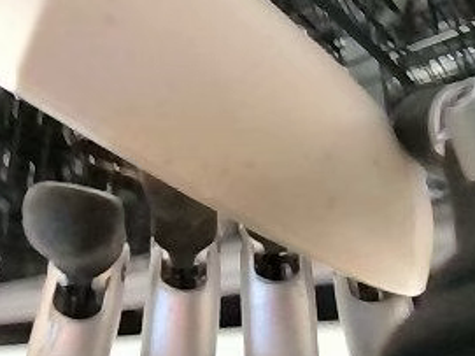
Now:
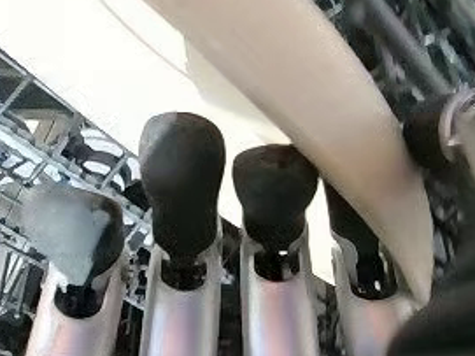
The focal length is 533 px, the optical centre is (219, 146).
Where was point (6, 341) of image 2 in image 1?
out of view
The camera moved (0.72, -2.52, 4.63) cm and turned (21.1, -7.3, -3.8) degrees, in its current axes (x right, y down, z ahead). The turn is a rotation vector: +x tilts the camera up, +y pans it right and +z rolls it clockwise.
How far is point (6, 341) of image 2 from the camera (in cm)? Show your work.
In image 1: out of view, so can't triangulate
Estimated depth: about 46.5 cm
